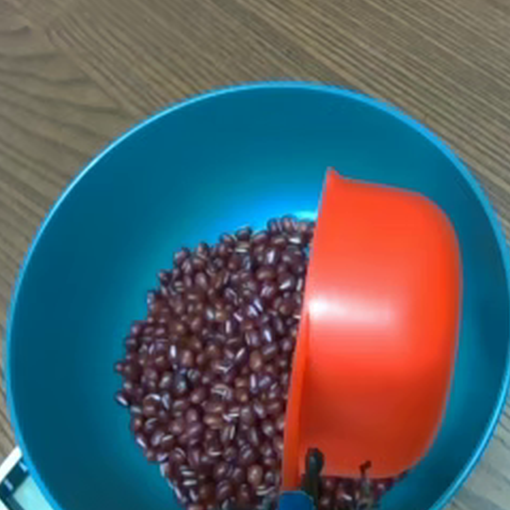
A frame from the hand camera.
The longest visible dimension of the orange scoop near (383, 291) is 5.5 centimetres.
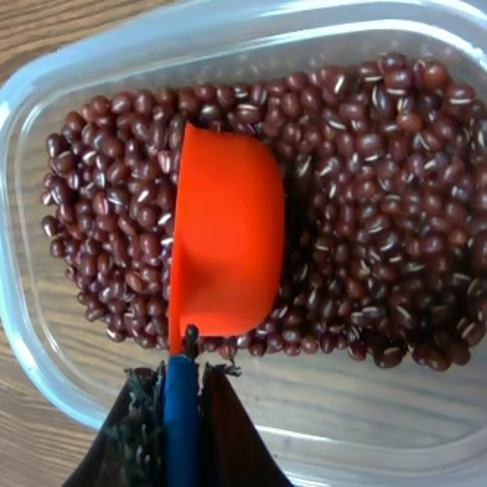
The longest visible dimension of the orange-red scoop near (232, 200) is 5.4 centimetres.
